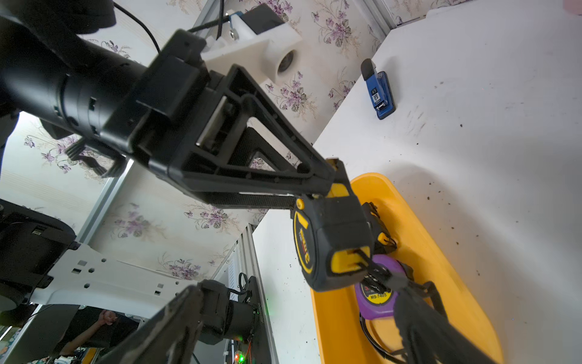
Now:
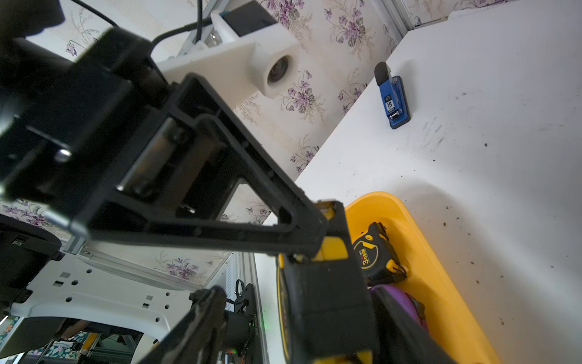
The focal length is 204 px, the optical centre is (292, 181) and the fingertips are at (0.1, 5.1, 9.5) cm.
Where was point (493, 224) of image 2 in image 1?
[469, 192]
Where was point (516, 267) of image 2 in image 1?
[488, 226]
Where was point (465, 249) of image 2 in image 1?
[446, 217]
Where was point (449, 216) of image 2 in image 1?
[432, 190]
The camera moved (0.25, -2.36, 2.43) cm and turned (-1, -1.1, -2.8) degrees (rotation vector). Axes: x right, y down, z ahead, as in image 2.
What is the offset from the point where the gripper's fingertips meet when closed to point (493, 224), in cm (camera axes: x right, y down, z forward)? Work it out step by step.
Match in image 1: (469, 192)
Lens distortion: small, but non-square pixels can throw off triangulation
Estimated depth: about 21.9 cm
Right of the camera: about 21.7 cm
Down from the camera: about 4.4 cm
From the fingertips = (right, down, depth) - fingertips = (21.7, 4.4, 21.9) - (0.1, 5.1, 9.5) = (21.6, -0.7, 12.4) cm
If I closed now, would that point be between the fingertips? no
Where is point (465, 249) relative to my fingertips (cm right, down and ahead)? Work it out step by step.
Match in image 1: (446, 217)
Lens distortion: small, but non-square pixels can throw off triangulation
Estimated depth: about 22.7 cm
Right of the camera: about 19.3 cm
Down from the camera: about 7.2 cm
From the fingertips = (right, down, depth) - fingertips = (19.3, 7.2, 22.7) - (0.1, 5.1, 9.5) = (19.2, 2.1, 13.2) cm
If I closed now, would that point be between the fingertips? no
